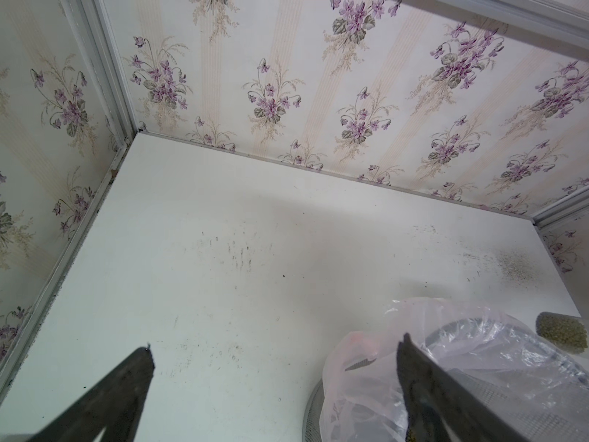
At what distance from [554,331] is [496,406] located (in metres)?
0.28

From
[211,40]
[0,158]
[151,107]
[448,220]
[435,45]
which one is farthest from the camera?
[448,220]

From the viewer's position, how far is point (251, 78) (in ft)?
1.58

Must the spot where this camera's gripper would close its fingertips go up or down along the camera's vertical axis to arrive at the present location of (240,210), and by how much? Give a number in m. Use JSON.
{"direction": "up", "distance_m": 0.072}

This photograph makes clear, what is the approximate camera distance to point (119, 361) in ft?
1.14

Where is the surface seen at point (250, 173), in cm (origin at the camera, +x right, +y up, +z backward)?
(-10.7, 10.6, -57.9)

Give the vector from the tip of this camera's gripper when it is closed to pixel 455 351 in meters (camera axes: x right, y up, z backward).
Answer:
(0.141, -0.053, -0.125)

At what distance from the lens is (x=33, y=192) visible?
34.6 centimetres

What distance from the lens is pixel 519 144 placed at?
0.62m

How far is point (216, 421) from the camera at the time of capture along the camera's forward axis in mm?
350

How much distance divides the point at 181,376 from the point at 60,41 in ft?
1.65

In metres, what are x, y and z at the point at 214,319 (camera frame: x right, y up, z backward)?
(-0.136, -0.155, -0.411)

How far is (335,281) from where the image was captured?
509 millimetres

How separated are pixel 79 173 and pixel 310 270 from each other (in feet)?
1.57

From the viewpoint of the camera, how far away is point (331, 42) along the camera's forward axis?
0.44 metres

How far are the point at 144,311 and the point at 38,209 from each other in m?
0.22

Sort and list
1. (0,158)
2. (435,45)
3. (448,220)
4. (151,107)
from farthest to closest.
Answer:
1. (448,220)
2. (151,107)
3. (435,45)
4. (0,158)

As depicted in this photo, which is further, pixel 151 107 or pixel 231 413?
pixel 151 107

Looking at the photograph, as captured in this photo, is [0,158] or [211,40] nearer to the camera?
[0,158]

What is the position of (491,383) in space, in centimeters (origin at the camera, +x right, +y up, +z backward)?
(19.3, -15.0, -26.1)

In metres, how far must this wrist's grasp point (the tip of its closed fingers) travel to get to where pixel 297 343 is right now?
0.37

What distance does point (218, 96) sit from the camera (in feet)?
1.66

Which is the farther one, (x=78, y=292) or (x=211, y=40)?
(x=211, y=40)

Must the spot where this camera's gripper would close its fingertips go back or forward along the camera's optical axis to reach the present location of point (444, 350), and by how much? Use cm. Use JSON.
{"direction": "forward", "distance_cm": 11.6}

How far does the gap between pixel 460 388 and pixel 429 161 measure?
679 mm

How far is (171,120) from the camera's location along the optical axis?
0.55 meters

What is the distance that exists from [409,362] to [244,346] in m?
0.37
